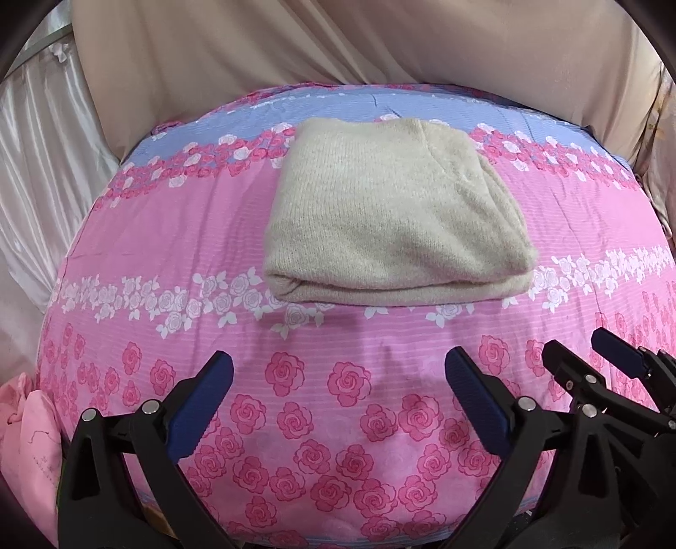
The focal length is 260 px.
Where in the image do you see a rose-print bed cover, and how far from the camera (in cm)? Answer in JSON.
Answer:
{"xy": [169, 237], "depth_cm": 30.3}

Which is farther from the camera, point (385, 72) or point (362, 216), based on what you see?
point (385, 72)

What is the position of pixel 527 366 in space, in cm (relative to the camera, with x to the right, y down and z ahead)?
(18.2, 8.8, 18.6)

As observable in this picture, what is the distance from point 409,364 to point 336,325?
74 millimetres

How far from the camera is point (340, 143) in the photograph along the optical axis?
8.56 inches

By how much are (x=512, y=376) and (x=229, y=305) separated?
288mm

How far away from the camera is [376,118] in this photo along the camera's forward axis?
324 mm

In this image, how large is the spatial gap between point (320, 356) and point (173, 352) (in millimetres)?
162

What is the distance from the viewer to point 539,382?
0.568 ft

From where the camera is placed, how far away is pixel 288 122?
15.71 inches

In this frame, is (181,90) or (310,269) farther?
(181,90)

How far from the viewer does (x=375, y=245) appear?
194 mm

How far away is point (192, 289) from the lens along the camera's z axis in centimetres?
26.1

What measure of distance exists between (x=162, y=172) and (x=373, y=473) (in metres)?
0.552

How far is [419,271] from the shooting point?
195 mm

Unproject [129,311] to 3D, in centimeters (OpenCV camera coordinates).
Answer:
(-26.8, 4.8, 25.6)

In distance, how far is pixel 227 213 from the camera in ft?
1.017

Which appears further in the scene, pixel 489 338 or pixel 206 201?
pixel 206 201
